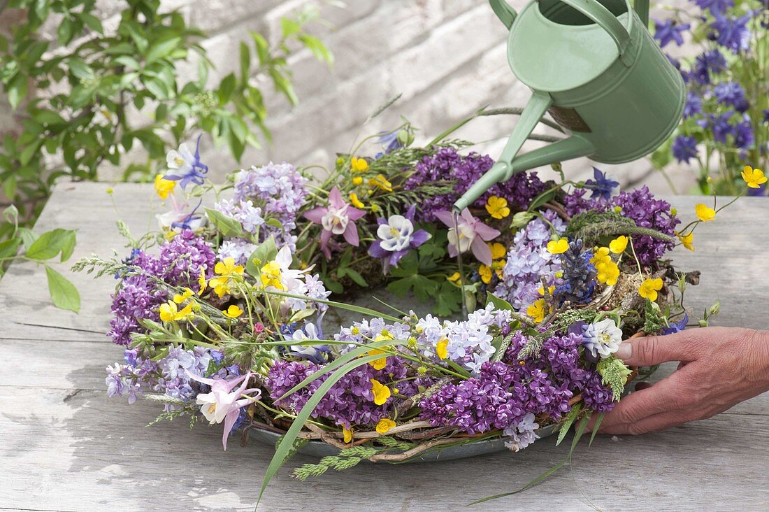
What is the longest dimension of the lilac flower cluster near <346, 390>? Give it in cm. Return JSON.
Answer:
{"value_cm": 12.7}
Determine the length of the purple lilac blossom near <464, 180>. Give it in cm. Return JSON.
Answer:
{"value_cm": 13.1}
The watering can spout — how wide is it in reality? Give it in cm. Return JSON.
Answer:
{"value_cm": 3.6}
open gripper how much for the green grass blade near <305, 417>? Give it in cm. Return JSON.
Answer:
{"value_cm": 0.8}
